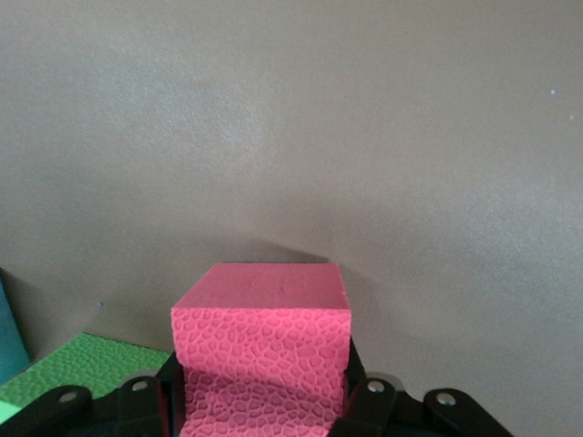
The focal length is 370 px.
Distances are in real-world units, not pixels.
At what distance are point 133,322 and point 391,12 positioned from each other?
0.652 feet

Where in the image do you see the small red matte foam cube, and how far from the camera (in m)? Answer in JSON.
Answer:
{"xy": [262, 360], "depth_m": 0.123}

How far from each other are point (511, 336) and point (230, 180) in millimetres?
160

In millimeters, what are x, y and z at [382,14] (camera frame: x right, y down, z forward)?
(41, -92, 169)

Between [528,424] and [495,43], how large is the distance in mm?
189

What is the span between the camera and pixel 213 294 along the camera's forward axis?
5.36 inches

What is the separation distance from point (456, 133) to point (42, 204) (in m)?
0.209

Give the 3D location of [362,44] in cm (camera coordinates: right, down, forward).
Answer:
(3.3, -8.0, 17.1)

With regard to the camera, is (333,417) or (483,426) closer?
(483,426)

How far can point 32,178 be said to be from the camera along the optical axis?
18.9 centimetres

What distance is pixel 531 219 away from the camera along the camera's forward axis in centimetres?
17.6

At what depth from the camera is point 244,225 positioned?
0.608ft

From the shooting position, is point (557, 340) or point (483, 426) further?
point (557, 340)

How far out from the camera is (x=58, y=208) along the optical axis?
19.0 centimetres

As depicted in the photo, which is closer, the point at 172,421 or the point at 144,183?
the point at 172,421

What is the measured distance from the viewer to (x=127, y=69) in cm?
17.9

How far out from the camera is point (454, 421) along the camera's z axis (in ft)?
0.313

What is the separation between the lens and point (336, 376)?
123 mm
